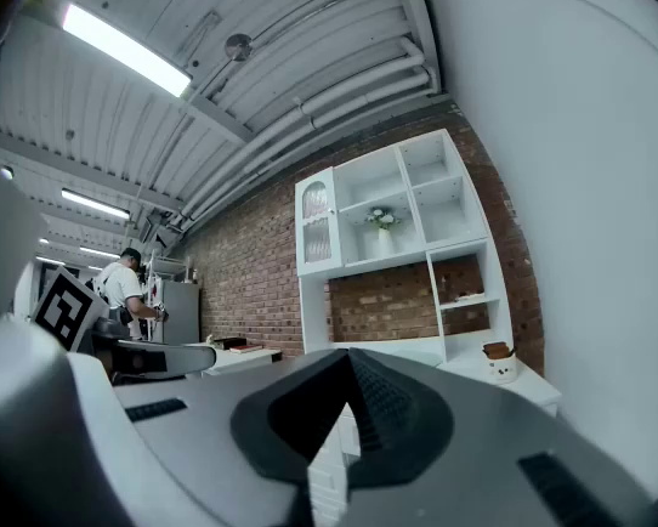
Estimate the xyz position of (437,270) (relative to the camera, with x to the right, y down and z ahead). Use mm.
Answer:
(628, 41, 955)

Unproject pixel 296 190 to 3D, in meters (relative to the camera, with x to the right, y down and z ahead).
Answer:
(-0.226, -0.501, 1.204)

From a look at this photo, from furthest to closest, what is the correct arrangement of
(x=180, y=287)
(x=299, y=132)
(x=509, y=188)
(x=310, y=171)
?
1. (x=180, y=287)
2. (x=310, y=171)
3. (x=299, y=132)
4. (x=509, y=188)

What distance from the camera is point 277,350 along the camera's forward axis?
1477mm

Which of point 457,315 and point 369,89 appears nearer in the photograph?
point 457,315

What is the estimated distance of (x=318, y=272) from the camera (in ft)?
3.34

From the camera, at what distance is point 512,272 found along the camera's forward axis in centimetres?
72.0

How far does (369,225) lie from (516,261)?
91.3 cm

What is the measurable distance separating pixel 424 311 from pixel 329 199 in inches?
33.69

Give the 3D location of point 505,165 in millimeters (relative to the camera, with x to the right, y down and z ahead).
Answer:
(983, -557, 684)

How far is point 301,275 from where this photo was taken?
1.06m

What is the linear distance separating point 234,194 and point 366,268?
7.036ft

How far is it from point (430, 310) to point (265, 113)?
219.3 centimetres

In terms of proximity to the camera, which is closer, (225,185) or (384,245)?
(384,245)

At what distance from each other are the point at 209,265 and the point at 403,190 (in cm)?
259.7

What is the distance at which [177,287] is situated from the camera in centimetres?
208.9

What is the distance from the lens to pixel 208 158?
1.92m

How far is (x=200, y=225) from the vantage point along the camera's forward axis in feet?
9.37

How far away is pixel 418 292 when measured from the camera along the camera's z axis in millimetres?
996

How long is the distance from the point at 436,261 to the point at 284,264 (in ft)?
3.91

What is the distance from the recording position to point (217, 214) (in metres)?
2.54

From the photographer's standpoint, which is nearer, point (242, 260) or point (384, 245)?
point (384, 245)

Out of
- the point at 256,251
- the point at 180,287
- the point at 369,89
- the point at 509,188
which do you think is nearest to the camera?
the point at 509,188
